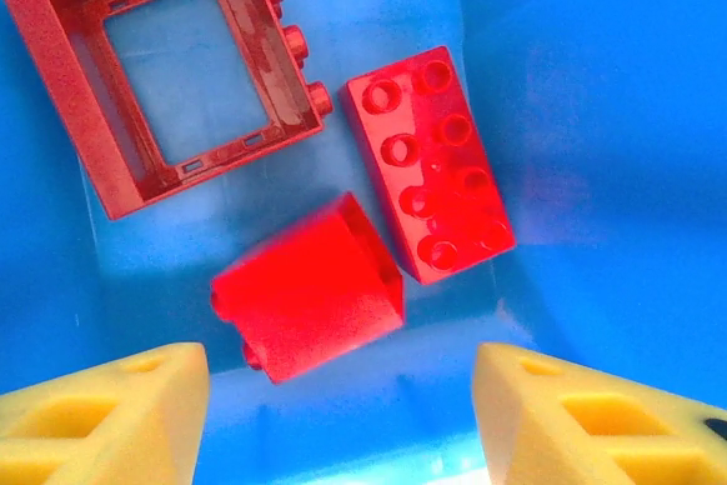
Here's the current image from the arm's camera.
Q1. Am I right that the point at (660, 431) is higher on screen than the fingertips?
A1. No.

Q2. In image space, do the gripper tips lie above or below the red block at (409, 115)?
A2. The gripper tips appear below the red block at (409, 115) in the photo.

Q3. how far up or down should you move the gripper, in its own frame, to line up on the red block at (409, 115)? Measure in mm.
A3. It's 29 mm up.

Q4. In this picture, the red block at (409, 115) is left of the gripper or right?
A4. right

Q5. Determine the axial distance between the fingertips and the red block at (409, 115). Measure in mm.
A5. Looks like 66 mm.

